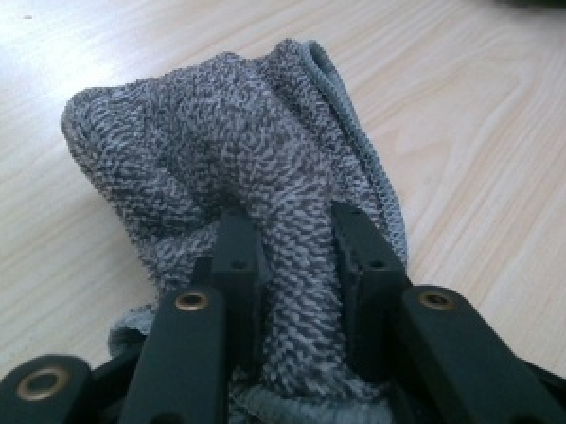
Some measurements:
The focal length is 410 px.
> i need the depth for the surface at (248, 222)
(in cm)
9.6
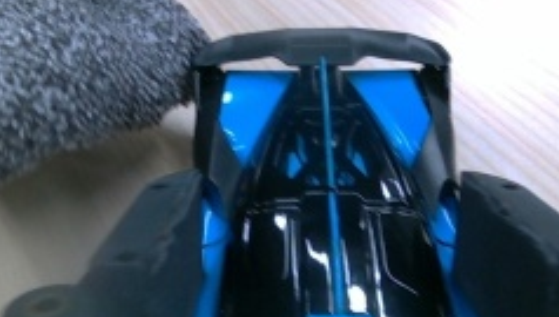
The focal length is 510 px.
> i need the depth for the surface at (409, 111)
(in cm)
11.5
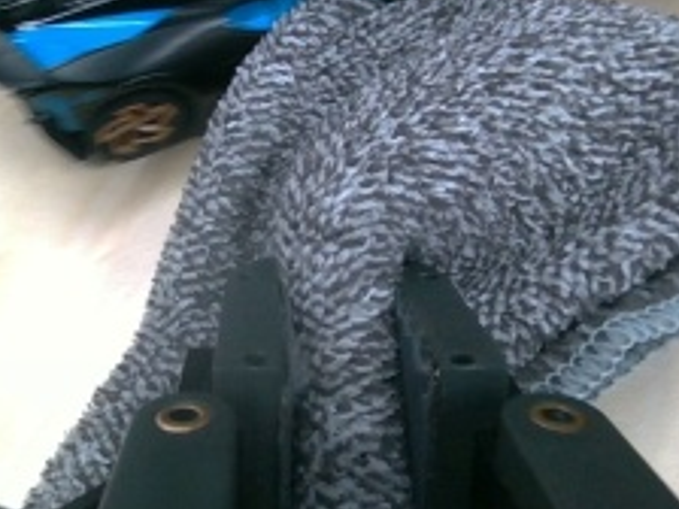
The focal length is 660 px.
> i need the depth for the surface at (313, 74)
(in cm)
10.9
